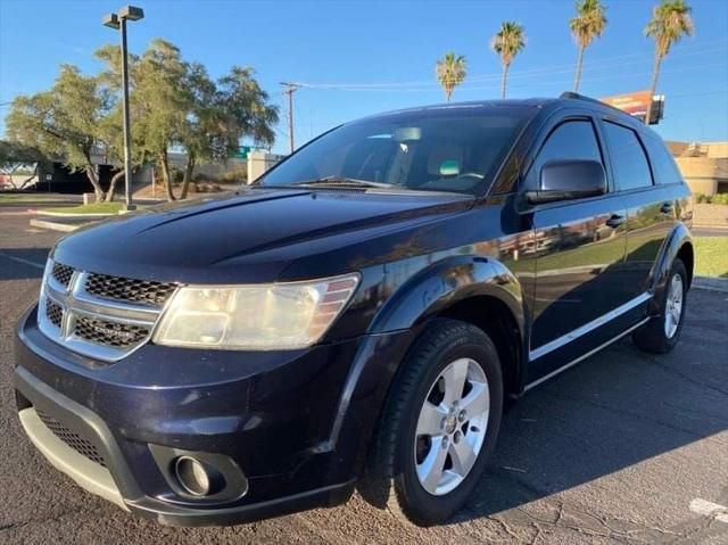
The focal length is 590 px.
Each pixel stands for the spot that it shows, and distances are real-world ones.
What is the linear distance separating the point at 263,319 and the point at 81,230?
1240 mm

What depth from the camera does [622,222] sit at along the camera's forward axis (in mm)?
3783

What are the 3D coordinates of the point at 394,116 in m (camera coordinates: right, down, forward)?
(0.20, -1.03, 3.92)

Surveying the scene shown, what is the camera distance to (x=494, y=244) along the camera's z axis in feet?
8.73

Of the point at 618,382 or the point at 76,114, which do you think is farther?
the point at 76,114

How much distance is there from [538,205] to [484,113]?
30.6 inches

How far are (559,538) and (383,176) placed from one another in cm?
198

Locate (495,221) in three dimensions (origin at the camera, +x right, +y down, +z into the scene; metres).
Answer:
(0.61, -0.24, 2.73)

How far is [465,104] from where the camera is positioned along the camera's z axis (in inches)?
146

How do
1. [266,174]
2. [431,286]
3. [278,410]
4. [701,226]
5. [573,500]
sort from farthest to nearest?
[701,226], [266,174], [573,500], [431,286], [278,410]

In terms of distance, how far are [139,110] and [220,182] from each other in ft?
77.9

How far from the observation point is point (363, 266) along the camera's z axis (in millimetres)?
2061

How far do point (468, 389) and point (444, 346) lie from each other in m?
0.40

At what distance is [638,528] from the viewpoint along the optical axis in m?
2.54

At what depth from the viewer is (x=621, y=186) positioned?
3938 millimetres

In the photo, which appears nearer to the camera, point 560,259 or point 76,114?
point 560,259

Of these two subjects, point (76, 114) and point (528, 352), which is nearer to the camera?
point (528, 352)

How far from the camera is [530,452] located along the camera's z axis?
3.20m

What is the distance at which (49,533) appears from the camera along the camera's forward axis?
2.36 metres

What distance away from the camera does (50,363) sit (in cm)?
215

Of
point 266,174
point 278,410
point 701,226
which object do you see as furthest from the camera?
point 701,226

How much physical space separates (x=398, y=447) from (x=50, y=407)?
4.12 ft

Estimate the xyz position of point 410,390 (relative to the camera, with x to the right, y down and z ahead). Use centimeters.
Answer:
(17, 44, 218)
